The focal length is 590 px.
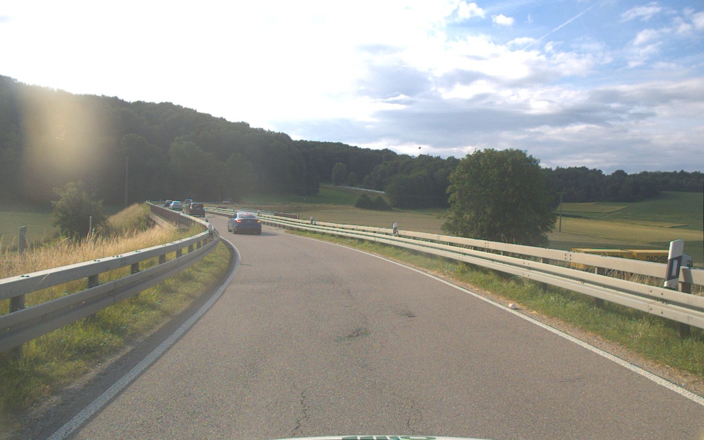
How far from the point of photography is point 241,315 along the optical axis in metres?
9.54

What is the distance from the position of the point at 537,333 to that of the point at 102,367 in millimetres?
5186

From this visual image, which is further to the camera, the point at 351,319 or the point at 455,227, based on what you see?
the point at 455,227

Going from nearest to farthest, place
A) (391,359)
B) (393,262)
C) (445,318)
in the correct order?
(391,359), (445,318), (393,262)

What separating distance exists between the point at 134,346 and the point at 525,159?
50.0 metres

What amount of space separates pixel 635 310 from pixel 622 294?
53 centimetres

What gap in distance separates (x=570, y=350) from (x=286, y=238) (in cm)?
2989

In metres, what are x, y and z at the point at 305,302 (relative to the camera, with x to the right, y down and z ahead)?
(-0.93, 1.47, 10.60)

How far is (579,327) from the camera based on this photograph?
26.3ft

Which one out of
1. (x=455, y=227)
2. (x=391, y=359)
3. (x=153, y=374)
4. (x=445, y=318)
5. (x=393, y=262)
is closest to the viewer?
(x=153, y=374)

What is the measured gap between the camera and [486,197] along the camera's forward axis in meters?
54.0

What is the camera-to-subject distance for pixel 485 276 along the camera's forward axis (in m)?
13.4

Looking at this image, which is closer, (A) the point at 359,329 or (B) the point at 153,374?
(B) the point at 153,374

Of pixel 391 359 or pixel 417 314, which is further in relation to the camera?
pixel 417 314

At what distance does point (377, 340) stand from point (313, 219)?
30.8m

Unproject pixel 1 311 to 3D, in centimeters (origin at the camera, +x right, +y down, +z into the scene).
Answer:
(-349, 88, 579)

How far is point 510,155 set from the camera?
5377 centimetres

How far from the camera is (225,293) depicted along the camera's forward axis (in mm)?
12084

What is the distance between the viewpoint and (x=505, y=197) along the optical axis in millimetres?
54542

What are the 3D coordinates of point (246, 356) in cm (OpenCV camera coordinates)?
(-125, 150, 664)

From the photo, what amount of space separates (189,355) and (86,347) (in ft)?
3.79

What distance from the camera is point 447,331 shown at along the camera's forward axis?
7809 mm

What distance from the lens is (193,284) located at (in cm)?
1303
